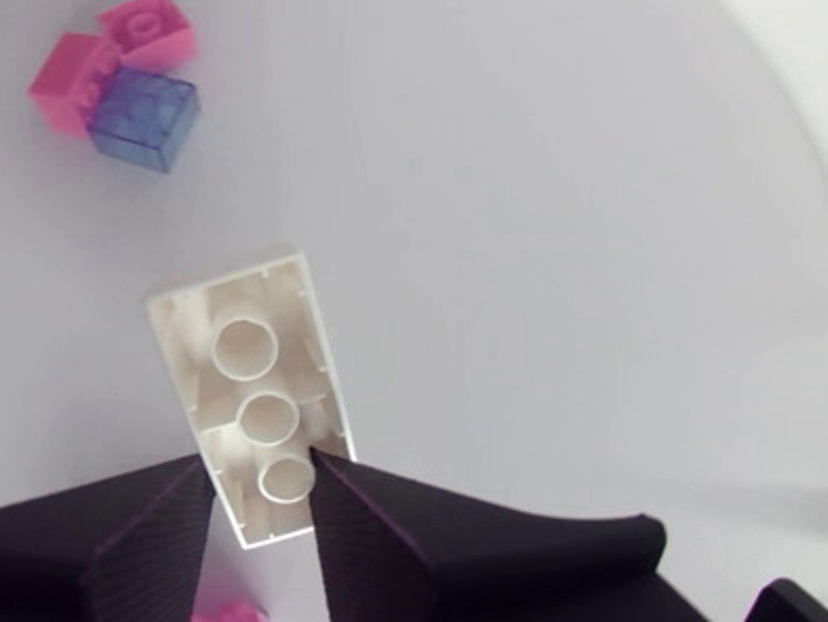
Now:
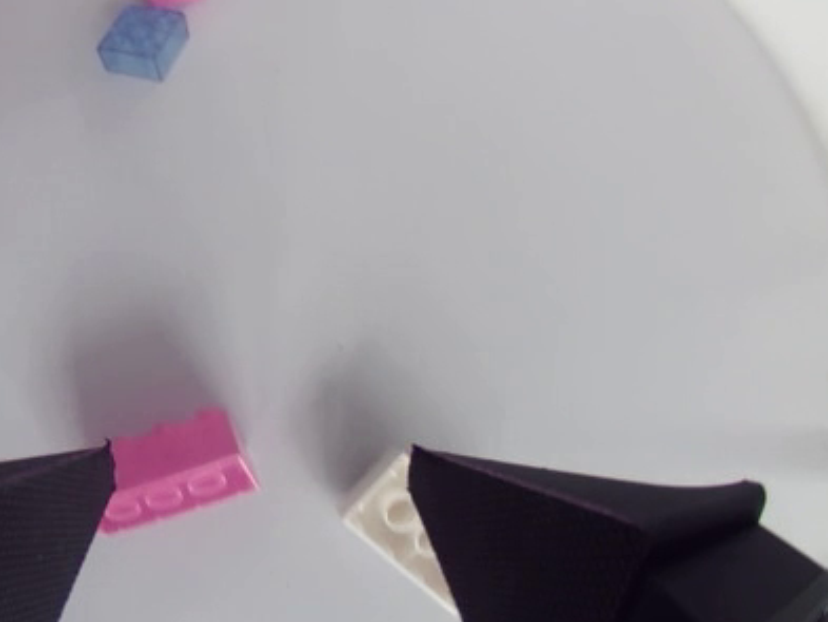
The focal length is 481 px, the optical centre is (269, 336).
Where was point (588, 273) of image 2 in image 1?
[630, 412]
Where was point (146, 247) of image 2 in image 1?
[156, 399]
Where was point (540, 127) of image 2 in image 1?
[599, 244]
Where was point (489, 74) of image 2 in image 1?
[551, 177]
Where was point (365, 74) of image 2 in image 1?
[417, 178]
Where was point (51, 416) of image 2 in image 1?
hidden
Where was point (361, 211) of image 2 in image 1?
[406, 362]
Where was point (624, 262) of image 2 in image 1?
[664, 394]
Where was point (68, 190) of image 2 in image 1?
[59, 316]
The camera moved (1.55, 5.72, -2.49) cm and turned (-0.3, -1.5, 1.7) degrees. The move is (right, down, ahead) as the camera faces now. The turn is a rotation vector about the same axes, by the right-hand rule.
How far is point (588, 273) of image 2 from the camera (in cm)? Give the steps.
Same point in image 1: (630, 412)
Lens distortion: too large to triangulate
Estimated depth ≈ 18.6 cm
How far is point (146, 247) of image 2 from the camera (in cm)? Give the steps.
Same point in image 1: (156, 399)
Lens distortion: small
Corrected for the turn = (156, 399) rotated by (0.3, 1.5, -1.7) degrees = (171, 399)
Disparity in y = 399 − 247 = 152 px
Pixels from centre = 399 − 336 = 63 px
Depth = (focal length × move down − pixels from centre × move ahead) / disparity = (481 × 5.72 − 63 × (-2.49)) / 152 = (2751.32 − (-156.87)) / 152 = 2908.19 / 152 = 19.1 cm
